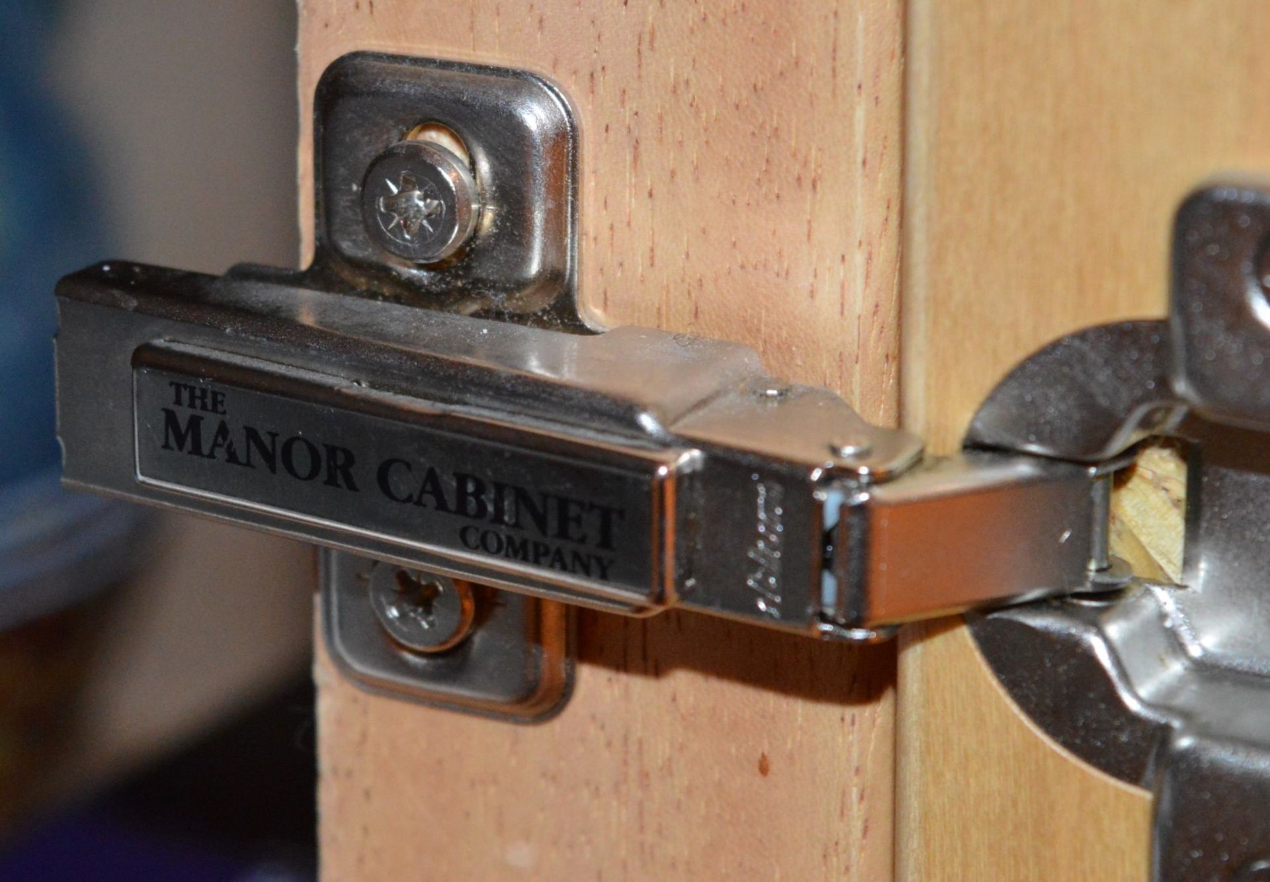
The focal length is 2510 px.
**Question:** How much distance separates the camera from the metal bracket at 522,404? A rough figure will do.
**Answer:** 149 mm

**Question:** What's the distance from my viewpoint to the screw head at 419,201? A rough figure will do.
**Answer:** 163 mm

